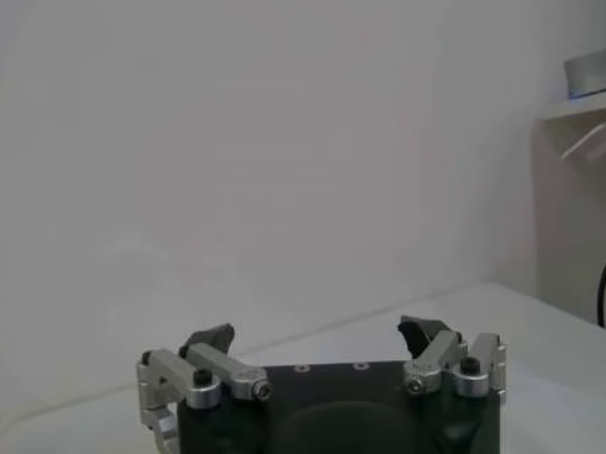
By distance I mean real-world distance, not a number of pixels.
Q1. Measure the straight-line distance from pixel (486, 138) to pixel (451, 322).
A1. 24.8cm

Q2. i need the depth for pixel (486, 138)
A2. 54.2cm

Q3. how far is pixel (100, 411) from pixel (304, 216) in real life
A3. 34.5cm

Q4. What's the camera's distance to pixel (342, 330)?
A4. 53.9cm

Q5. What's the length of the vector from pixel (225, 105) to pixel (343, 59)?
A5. 15.5cm

